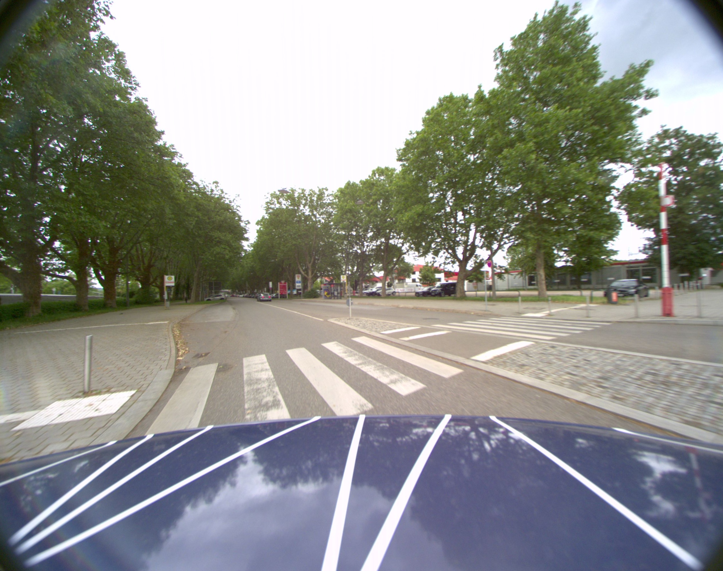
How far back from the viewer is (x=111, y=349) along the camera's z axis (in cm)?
754

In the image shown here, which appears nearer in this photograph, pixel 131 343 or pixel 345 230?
pixel 131 343

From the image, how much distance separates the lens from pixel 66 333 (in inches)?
447

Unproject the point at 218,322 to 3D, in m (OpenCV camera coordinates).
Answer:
(-8.71, 2.06, 15.33)

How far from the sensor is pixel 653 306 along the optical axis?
50.8ft

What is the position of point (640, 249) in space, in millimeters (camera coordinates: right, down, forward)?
(31471, -4418, 28776)

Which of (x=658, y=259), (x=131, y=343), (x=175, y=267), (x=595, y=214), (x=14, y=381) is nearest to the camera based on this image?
(x=14, y=381)

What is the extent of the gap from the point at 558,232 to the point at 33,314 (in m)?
35.0

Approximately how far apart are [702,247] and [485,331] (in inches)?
1211

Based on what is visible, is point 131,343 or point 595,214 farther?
point 595,214

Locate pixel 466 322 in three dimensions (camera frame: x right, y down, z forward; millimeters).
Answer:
(5158, 1734, 12679)

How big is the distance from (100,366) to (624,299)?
89.0 feet

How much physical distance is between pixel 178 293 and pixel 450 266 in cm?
7549

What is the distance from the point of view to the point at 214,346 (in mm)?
8441

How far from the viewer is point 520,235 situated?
682 inches

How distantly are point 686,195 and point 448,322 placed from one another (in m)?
31.5

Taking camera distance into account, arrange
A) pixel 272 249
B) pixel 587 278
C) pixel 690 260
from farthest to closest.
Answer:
pixel 272 249, pixel 587 278, pixel 690 260

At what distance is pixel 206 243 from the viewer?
39.4m

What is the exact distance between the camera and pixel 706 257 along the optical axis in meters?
24.1

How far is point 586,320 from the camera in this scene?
11.8m

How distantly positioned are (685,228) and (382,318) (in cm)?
3248

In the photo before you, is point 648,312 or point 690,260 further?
point 690,260

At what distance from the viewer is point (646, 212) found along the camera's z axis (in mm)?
15942
